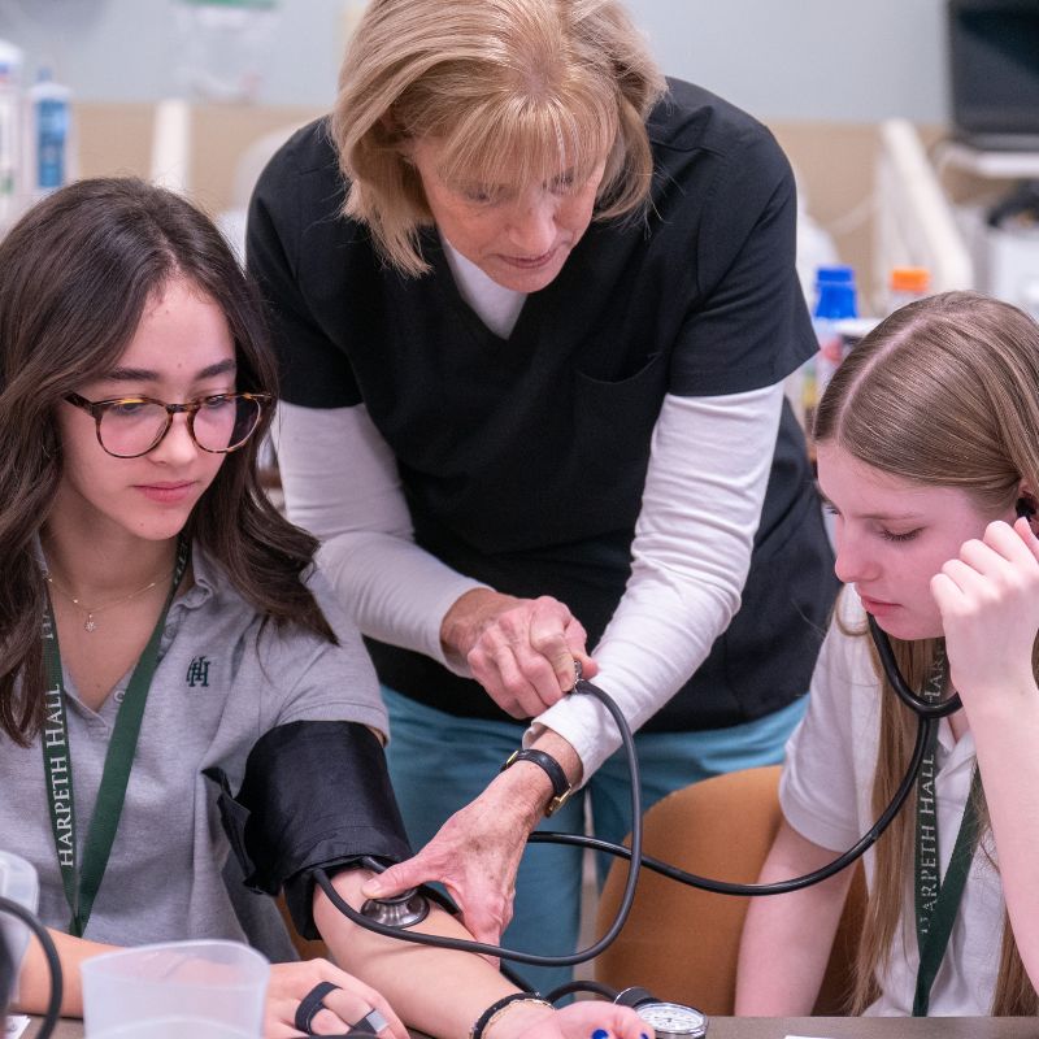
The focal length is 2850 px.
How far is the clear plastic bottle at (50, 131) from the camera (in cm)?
329.0
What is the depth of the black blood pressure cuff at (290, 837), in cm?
185.3
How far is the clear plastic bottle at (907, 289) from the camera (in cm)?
277.2
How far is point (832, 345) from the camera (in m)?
2.708
